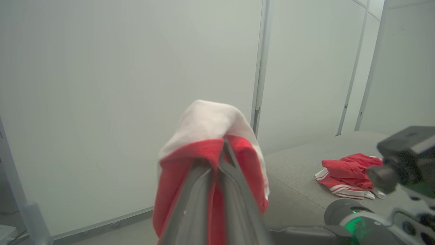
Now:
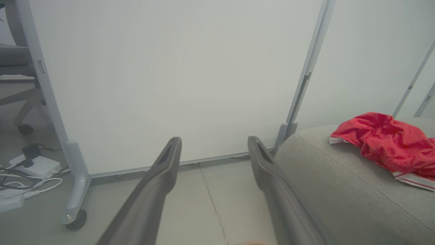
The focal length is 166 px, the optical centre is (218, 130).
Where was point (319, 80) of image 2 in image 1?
[268, 113]
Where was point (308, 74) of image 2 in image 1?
[257, 109]
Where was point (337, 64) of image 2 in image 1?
[281, 98]
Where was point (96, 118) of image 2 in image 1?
[57, 176]
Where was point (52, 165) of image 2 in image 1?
[7, 232]
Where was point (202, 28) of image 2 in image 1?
[159, 84]
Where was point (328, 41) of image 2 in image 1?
[269, 82]
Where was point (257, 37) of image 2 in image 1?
[209, 86]
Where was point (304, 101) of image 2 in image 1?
[260, 132]
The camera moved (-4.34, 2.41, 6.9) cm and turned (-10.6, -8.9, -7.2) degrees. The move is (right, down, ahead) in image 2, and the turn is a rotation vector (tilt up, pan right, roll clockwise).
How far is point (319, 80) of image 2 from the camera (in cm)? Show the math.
Same point in image 1: (268, 113)
Lens distortion: small
Without the rotation = (268, 113) rotated by (10.6, 8.9, 7.2) degrees = (304, 88)
Parallax in x = 304 − 319 = -15 px
Pixels from centre = 304 − 218 = 86 px
Depth = (focal length × move right − pixels from centre × move ahead) ÷ parallax = (166 × (-4.34) − 86 × 6.9) ÷ (-15) = (-720.44 − 593.4) ÷ (-15) = -1313.84 ÷ (-15) = 87.6 cm
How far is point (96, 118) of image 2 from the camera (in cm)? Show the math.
Same point in image 1: (57, 176)
Lens distortion: too large to triangulate
Depth by eye ≈ 55.8 cm
